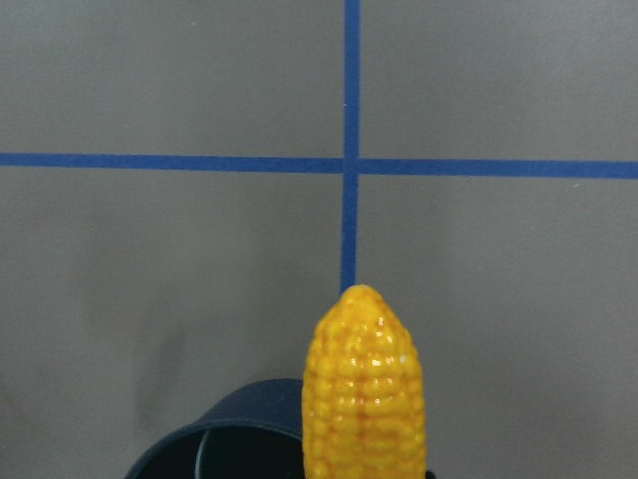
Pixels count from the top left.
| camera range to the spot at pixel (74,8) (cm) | 34.2 |
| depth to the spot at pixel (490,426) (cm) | 29.5 |
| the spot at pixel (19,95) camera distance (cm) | 35.6 |
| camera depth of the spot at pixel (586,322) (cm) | 28.0 |
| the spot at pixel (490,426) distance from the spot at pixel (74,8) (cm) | 40.5 |
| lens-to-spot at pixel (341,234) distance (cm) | 30.9 |
